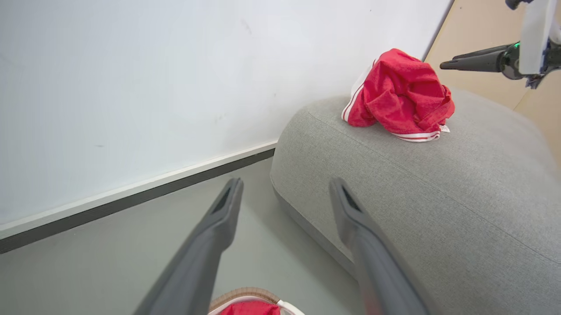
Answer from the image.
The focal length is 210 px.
- Ranking point (378, 110) and point (281, 86) by distance from the camera, which comes out farther?
- point (281, 86)
- What distance is point (403, 64) from the camera at?
- 35.9 cm
- Who's farther from the camera here, point (335, 291) or point (101, 50)?
- point (335, 291)
- For this image, determine the depth of point (94, 260).
- 43.4 cm
- Using depth, how far is point (57, 84) from point (335, 291)?
- 67.6 cm
- How far is point (101, 50) away from point (403, 64)?
- 51.8 cm
